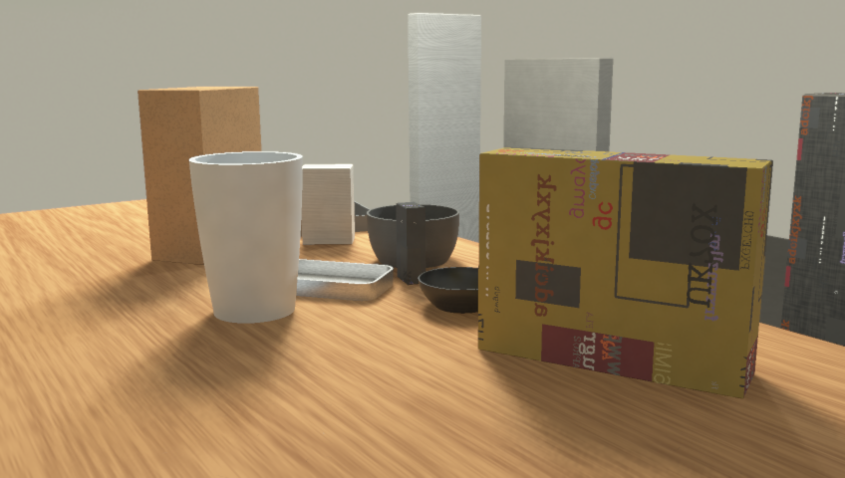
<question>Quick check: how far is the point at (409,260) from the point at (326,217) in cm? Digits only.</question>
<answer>21.6</answer>
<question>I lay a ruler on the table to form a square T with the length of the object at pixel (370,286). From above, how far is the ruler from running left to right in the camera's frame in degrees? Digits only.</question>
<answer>73</answer>
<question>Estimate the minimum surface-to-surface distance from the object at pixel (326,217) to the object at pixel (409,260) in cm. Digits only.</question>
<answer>16.8</answer>
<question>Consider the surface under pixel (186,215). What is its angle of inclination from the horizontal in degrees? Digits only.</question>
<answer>90</answer>
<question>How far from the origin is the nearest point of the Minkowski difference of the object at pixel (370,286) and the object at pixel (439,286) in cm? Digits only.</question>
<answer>4.5</answer>
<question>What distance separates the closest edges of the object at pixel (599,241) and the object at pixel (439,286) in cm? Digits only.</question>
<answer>4.0</answer>
